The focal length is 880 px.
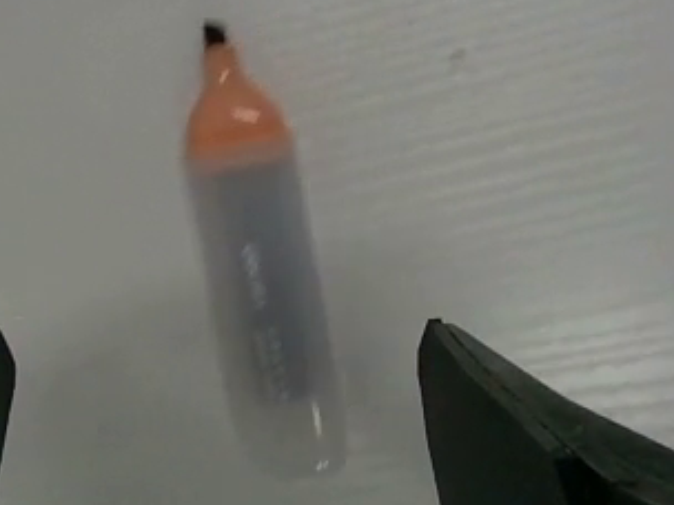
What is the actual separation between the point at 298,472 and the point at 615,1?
0.13 metres

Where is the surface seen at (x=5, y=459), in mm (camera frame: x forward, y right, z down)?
(210, -82, 51)

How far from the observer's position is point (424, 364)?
151 millimetres

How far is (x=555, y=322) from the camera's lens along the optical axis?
20.7 centimetres

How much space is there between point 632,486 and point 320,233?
12.5cm

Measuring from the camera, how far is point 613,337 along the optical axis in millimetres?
209

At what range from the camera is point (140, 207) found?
199mm

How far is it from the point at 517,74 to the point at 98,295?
108mm

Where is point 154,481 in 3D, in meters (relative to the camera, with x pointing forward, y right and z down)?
(0.212, -0.045, 0.056)

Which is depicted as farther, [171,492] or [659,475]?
[171,492]

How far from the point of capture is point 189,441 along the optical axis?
210 millimetres

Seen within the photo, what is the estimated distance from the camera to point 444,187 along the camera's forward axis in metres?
0.20

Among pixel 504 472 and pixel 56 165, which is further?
pixel 56 165

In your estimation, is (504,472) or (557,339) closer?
(504,472)

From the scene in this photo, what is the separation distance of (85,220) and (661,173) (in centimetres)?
13.0

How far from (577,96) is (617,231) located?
0.104ft

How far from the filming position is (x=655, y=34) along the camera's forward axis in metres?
0.20

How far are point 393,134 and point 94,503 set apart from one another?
4.55 inches

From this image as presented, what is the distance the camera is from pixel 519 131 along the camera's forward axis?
199 mm

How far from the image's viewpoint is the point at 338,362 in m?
0.21

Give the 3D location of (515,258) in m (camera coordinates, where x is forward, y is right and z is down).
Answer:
(0.204, 0.040, 0.001)
